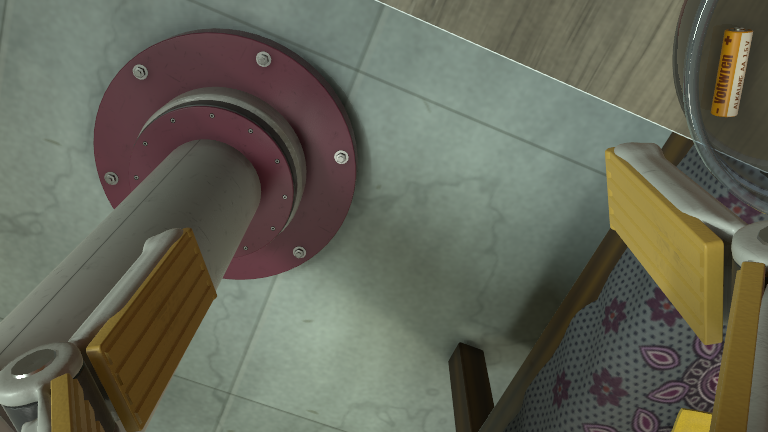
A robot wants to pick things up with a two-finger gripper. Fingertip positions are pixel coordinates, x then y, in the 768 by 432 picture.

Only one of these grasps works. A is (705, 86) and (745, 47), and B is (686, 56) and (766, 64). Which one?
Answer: B

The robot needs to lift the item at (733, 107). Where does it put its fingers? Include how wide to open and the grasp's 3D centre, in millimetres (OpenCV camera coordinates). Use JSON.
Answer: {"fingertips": [[694, 71], [754, 68]], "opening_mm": 35, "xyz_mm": [203, -87, 367]}

